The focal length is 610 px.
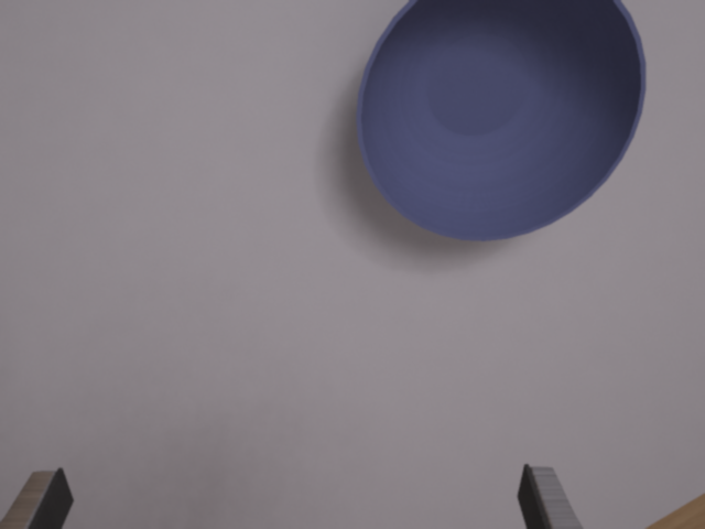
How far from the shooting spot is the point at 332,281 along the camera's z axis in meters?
0.494

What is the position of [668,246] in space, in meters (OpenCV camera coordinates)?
(0.255, -0.015, 0.491)

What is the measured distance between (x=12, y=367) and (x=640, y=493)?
63.9 centimetres

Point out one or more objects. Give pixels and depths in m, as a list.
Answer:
- bowl [499,110]: 0.421 m

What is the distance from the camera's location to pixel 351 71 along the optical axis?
1.332 ft

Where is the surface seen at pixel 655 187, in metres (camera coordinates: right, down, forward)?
(0.231, -0.058, 0.462)

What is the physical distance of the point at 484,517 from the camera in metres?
0.666

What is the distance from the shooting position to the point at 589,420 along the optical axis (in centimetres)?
59.3

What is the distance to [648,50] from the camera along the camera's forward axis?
1.337 ft

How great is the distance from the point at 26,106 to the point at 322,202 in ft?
0.691

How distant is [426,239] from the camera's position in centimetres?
47.7

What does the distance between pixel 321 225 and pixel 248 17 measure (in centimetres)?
15.6

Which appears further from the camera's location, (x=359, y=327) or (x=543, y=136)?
(x=359, y=327)

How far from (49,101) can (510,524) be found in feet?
2.003

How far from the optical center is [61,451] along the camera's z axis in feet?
1.910

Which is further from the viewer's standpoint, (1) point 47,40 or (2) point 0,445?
(2) point 0,445

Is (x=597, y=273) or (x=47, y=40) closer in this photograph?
(x=47, y=40)

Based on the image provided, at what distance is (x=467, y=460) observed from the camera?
24.22 inches
